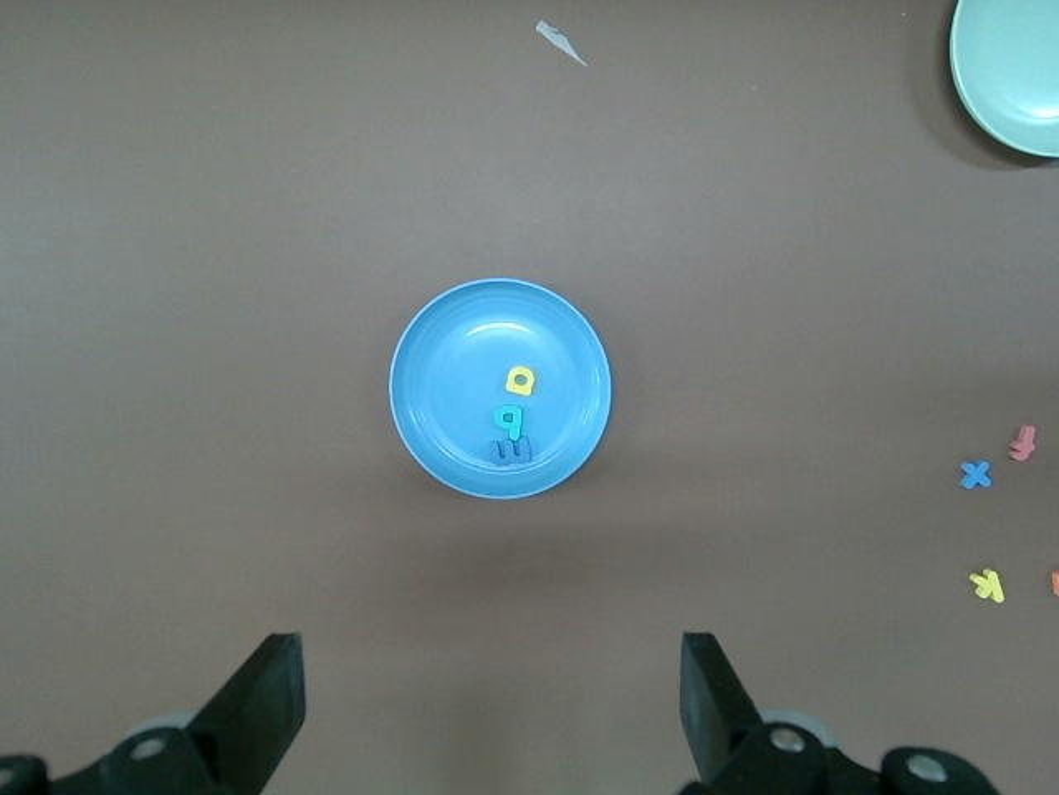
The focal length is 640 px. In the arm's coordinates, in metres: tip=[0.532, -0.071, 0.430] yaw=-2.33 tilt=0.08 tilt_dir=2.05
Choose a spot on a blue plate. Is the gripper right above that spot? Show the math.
Blue plate: at (498, 371)
Spot straight below the gripper: (536, 395)
Offset right in the image: about -0.033 m
Offset up in the image: about 0.021 m
Image right, in the arm's axes = (cos(yaw), sin(yaw)) = (cos(-2.33), sin(-2.33)) = (-0.688, -0.725)
Image up, in the arm's axes = (-sin(yaw), cos(yaw)) = (0.725, -0.688)
Move = offset right * image right + offset up * image up = -0.033 * (-0.688, -0.725) + 0.021 * (0.725, -0.688) = (0.038, 0.009) m
Goal = tip + move = (0.532, -0.071) + (0.038, 0.009) = (0.570, -0.062) m
Length of the move = sqrt(0.038^2 + 0.009^2) = 0.039 m
Lined up (within 0.02 m)? 0.039 >= 0.02, so no
